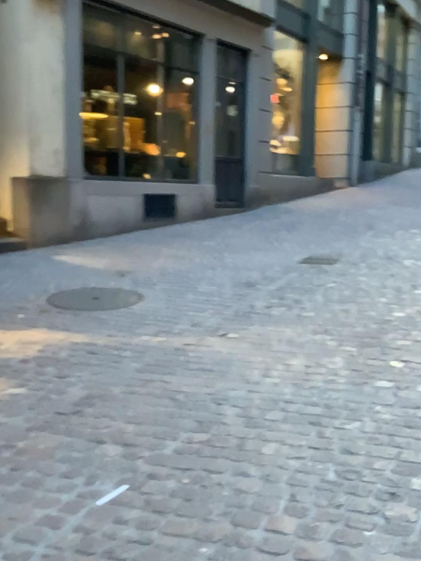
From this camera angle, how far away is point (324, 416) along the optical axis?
10.4 ft

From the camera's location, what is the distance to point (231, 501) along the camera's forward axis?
2.47 metres

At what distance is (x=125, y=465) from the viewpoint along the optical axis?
9.08 feet

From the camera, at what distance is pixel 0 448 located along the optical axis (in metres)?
2.96

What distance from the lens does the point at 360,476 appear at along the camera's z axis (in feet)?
8.57

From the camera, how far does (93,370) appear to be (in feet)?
12.9

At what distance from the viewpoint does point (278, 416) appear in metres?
3.19

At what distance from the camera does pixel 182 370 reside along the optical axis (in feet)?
12.7
